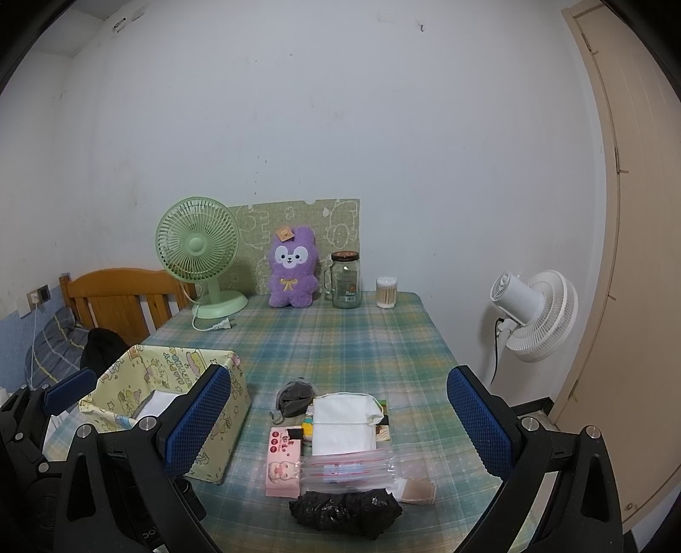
Please work out how wide the plush is. (in cm) Roughly is fine. Number only.

12

The plush — real length, in cm? Roughly is fine. Number only.

22

camera to the white fan located at x=540, y=306 distance pls
(in cm) Roughly is fine. Number only.

58

Depth of the green fan located at x=197, y=233 from the viewer, in cm? Roughly is fine. Number only.

55

